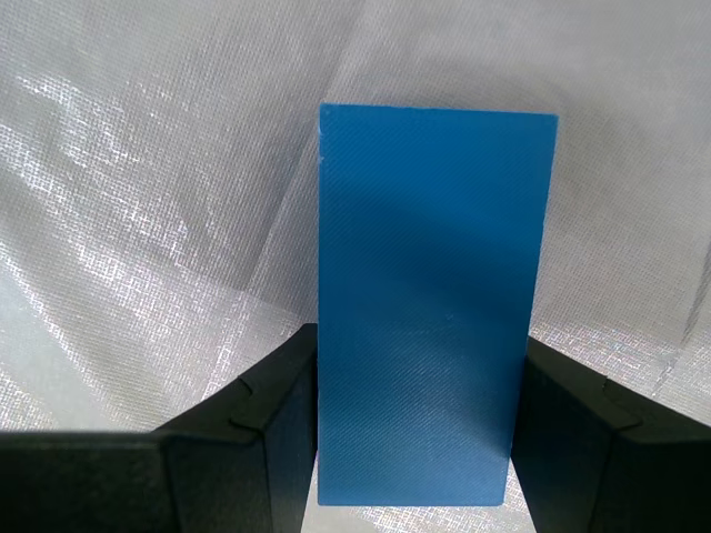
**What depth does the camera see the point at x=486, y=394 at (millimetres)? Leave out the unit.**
84

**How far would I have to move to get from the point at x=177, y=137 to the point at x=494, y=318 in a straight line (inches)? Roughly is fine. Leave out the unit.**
3

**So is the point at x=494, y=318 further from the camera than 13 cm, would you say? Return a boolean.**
false

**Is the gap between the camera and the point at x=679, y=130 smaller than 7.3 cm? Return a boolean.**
false

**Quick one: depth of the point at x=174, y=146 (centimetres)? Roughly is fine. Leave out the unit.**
11

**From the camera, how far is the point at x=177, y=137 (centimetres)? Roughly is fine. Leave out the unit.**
11

